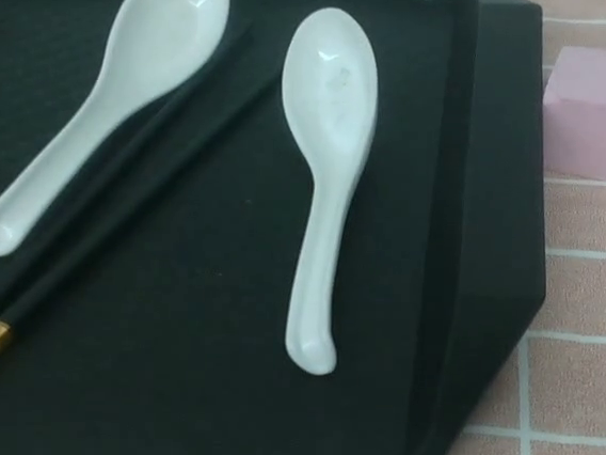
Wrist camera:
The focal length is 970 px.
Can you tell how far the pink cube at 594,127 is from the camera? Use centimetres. 35.3 cm
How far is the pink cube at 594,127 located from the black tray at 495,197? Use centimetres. 6.4 cm
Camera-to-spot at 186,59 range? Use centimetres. 42.5 cm
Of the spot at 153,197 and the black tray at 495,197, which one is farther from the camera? the spot at 153,197
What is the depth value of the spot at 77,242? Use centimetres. 36.3 cm
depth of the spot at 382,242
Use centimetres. 34.8 cm
